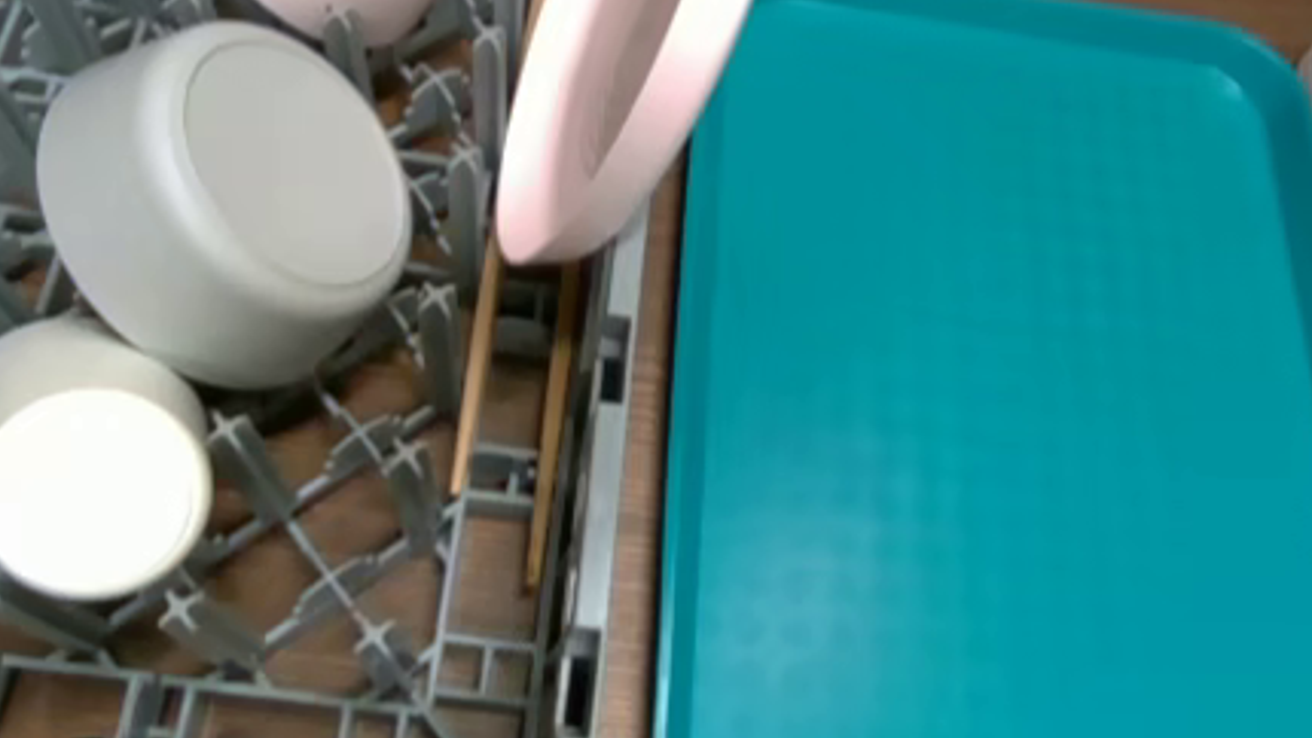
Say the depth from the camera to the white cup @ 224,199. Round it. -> Roughly 11 in from the viewpoint.
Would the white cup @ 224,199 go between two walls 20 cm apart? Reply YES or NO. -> YES.
